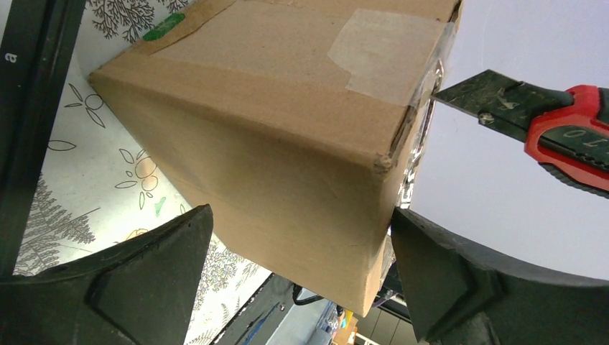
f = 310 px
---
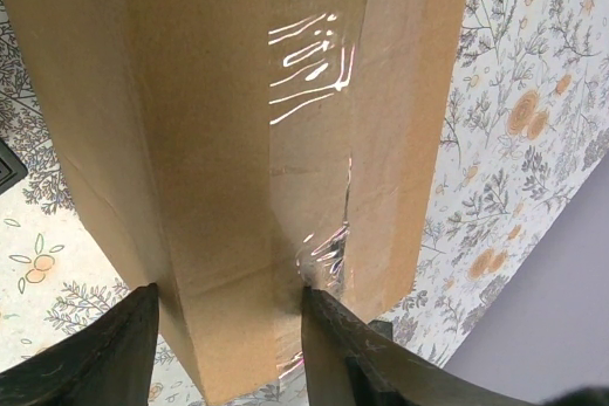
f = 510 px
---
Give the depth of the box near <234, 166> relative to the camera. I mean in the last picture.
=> ~10.8 centimeters
